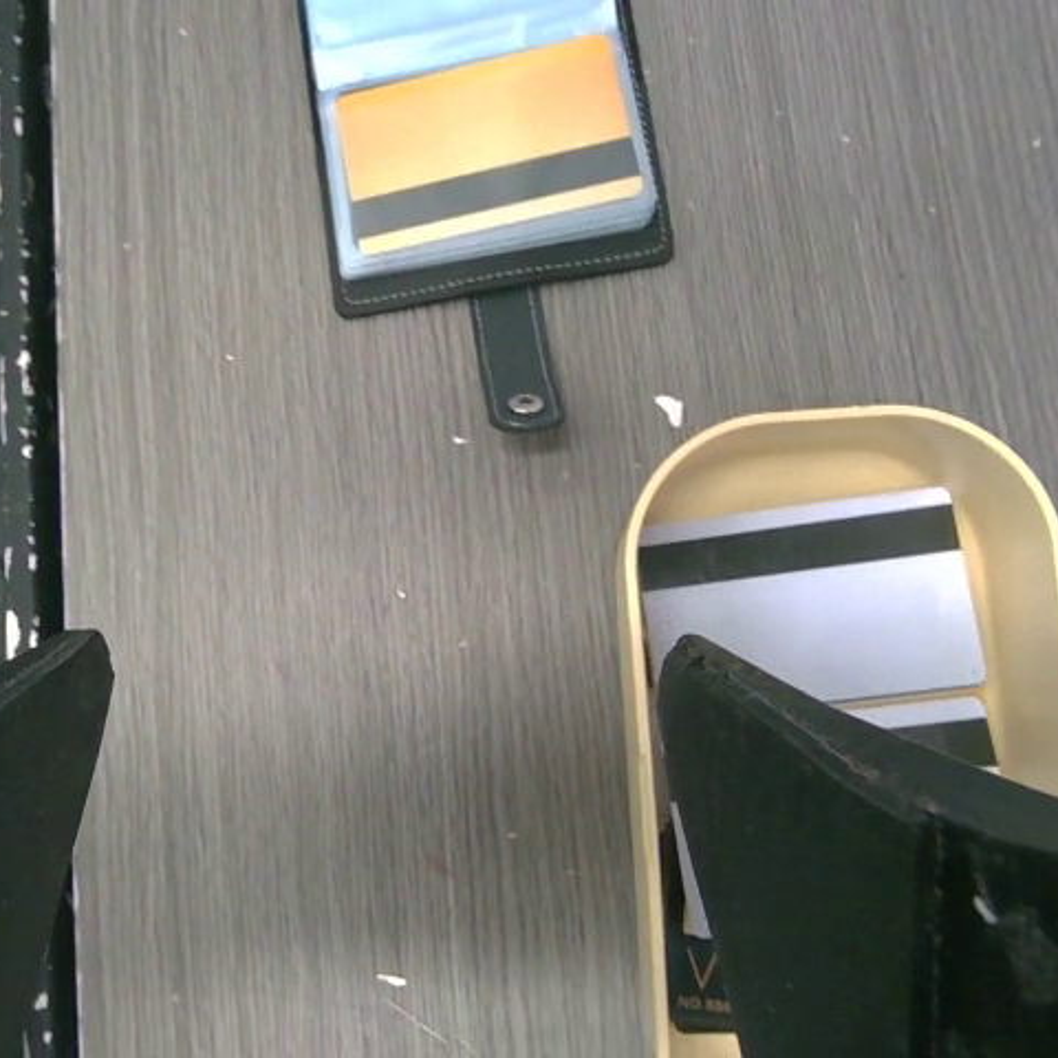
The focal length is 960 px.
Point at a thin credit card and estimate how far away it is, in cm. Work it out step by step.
Position in the image: (486, 144)
Opposite edges: (345, 175), (629, 112)
Size in pixels = √((629 - 345)² + (175 - 112)²) = 291 px
Actual size ≈ 8.7 cm
Depth = focal length × actual size / size in pixels = 960 × 8.7 / 291 = 28.7 cm
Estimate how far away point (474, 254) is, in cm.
28.6
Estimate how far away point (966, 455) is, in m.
0.233
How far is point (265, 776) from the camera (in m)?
0.284
